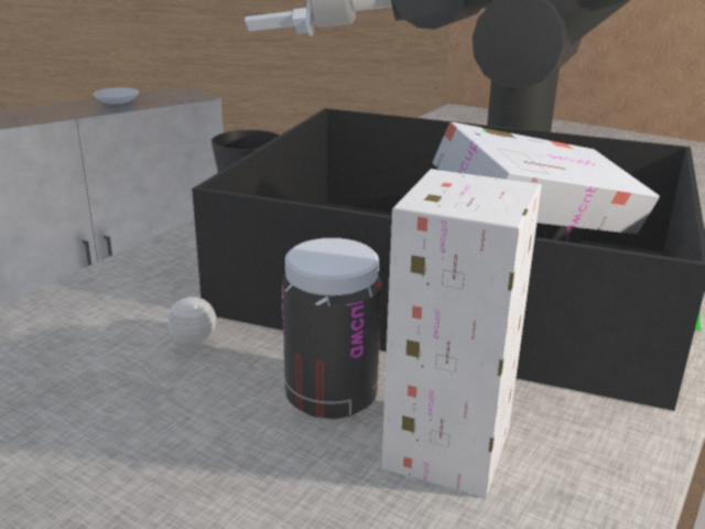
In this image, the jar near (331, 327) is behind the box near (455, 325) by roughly 7.2 centimeters.
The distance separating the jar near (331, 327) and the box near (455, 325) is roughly 10.3 centimeters.
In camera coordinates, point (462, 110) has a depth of 136.7 centimeters.
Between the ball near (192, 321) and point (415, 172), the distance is 36.4 centimeters.
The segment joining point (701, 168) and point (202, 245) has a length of 78.5 centimeters.
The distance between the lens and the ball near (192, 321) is 60.6 centimeters.
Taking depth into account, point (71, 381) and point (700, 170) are 90.4 centimeters apart.
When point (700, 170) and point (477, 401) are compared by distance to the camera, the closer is point (477, 401).
